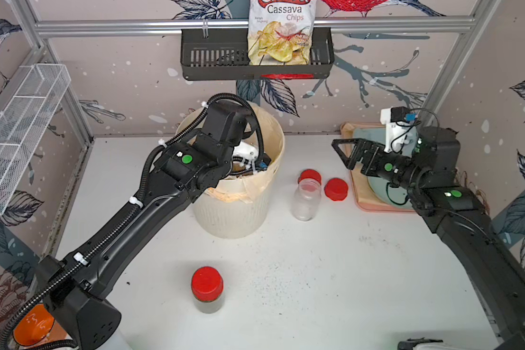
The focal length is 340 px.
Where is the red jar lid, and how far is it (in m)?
(310, 173), 1.132 m
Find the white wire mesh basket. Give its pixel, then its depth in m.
(9, 134), 0.811 m
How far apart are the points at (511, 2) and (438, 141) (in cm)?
62.3
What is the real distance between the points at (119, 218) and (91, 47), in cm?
75.2
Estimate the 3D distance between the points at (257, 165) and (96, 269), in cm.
34.7
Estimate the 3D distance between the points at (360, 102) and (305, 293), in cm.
68.9
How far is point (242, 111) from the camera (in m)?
0.566
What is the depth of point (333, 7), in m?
0.959
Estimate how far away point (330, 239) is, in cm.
98.2
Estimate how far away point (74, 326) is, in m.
0.428
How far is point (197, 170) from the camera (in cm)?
49.4
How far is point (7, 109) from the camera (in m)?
0.804
